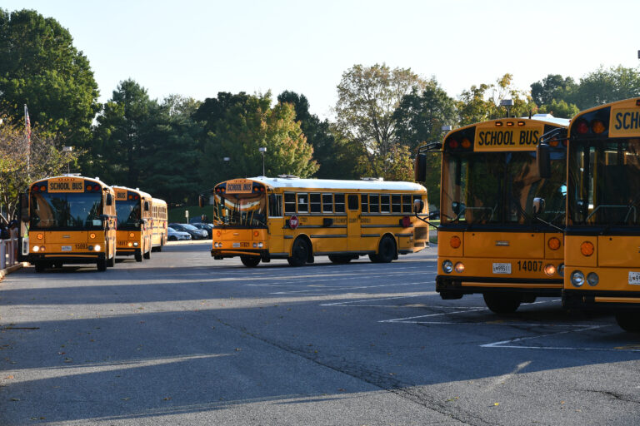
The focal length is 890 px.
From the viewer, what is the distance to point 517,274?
1379 cm

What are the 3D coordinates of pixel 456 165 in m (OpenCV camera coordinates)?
(2.24, -0.79, 14.62)

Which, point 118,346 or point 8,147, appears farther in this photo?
point 8,147

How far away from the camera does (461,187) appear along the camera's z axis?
47.6 ft

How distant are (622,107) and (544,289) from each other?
327cm

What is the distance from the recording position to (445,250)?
1427 cm

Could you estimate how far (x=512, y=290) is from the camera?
13711mm

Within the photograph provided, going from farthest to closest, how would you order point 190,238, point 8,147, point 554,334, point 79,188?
1. point 190,238
2. point 8,147
3. point 79,188
4. point 554,334

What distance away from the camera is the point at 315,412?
288 inches

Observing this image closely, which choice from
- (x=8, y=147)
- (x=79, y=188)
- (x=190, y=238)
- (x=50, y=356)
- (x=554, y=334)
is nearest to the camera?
(x=50, y=356)

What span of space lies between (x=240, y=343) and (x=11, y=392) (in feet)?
12.0

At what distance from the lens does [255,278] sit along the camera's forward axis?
2464 cm

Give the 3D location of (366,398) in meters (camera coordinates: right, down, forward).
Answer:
(0.41, 1.64, 7.86)

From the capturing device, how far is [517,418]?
23.1 feet

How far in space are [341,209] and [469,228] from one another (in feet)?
58.1

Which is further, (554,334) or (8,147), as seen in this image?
(8,147)

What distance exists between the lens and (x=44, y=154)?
54875mm

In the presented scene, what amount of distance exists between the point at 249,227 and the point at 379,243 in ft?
19.2

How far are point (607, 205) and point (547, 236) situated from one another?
2397 millimetres

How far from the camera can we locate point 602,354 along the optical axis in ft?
34.2

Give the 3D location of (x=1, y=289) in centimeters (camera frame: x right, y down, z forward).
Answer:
(-734, 178, 2052)

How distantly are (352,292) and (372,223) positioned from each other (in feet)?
43.6

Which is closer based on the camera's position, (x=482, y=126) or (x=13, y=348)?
(x=13, y=348)
